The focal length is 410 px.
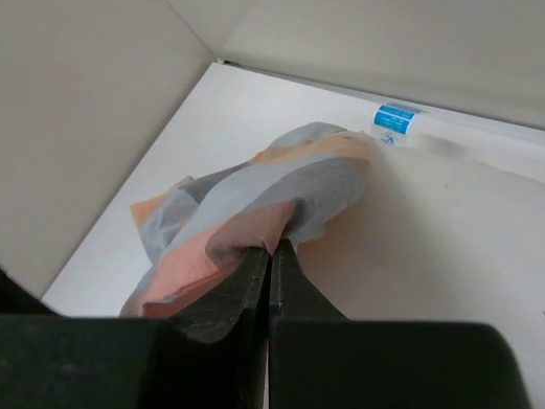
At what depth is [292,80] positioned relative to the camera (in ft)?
2.37

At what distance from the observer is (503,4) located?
1.165 ft

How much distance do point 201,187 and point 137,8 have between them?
0.35 metres

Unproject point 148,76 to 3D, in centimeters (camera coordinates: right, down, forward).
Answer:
(-23.5, -24.2, 77.9)

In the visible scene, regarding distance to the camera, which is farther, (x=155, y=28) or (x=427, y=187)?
(x=155, y=28)

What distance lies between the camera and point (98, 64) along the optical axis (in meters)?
0.71

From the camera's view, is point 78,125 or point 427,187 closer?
point 427,187

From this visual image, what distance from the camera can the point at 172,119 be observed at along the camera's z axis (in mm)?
832

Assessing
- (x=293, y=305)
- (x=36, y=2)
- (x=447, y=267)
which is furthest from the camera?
(x=36, y=2)

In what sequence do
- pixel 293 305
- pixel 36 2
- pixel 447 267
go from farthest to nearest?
pixel 36 2 → pixel 447 267 → pixel 293 305

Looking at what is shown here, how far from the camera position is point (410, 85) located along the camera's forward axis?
55.2cm

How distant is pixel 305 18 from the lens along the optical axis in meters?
0.55

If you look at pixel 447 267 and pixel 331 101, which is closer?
pixel 447 267

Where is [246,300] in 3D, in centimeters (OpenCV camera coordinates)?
(-0.6, 2.1, 8.9)

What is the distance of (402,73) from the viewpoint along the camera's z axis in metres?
0.54

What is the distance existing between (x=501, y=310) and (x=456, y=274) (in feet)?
0.12

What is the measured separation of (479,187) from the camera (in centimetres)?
30.5

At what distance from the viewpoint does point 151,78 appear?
784mm

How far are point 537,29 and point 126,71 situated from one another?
0.65 metres

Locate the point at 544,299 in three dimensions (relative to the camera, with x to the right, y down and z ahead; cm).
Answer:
(16.0, 5.6, 23.4)

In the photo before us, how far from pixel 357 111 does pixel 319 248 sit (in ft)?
1.11

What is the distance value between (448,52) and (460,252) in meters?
0.28

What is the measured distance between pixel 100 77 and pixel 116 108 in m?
0.06
